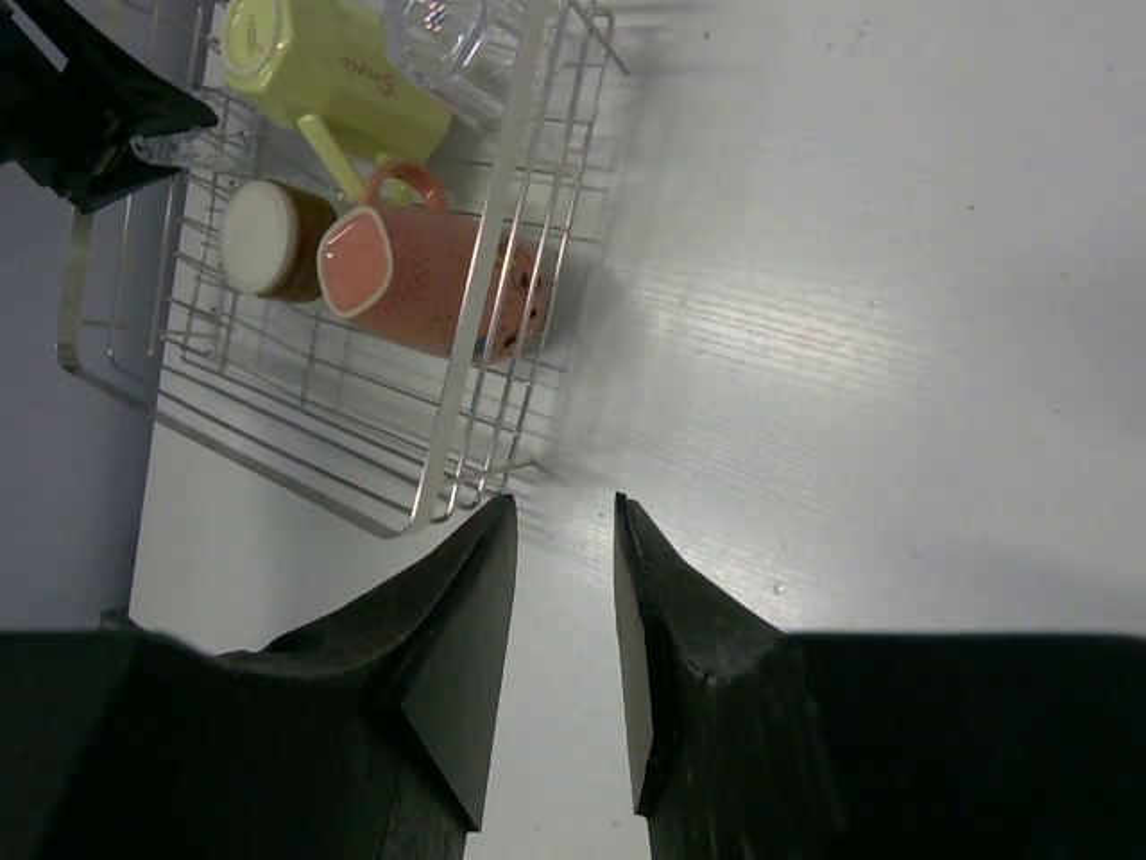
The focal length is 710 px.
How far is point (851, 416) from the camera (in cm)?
33.7
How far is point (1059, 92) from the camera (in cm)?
29.3
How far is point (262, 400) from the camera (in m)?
0.579
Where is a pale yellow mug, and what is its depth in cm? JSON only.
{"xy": [332, 81], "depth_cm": 36.8}
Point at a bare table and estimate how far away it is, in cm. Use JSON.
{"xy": [860, 359], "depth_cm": 33.5}
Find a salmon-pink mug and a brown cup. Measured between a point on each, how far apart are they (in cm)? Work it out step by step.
Salmon-pink mug: at (430, 287), depth ~ 33.5 cm
Brown cup: at (278, 237), depth ~ 38.9 cm
Gap across the image ~ 10.5 cm
Depth gap = 38.9 - 33.5 = 5.4 cm
Straight-line distance = sqrt(gap across the image**2 + depth gap**2) = sqrt(10.5**2 + 5.4**2) = 11.8 cm
